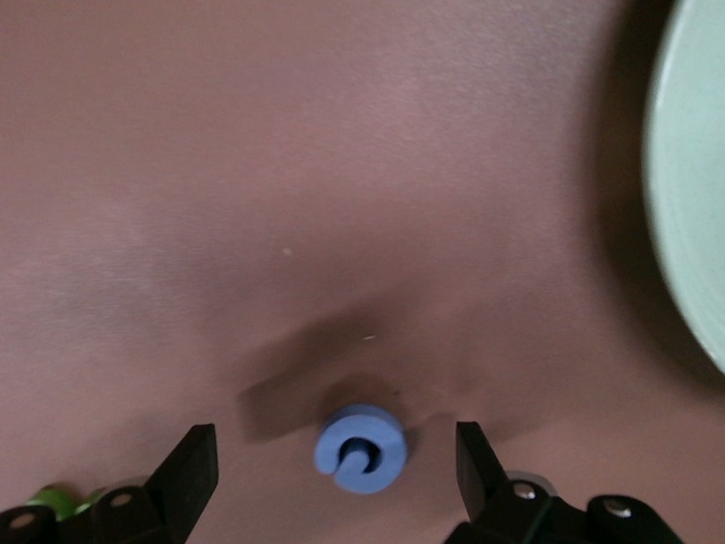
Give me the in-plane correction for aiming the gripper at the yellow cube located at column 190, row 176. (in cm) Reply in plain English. I don't see the yellow cube anywhere in the frame.
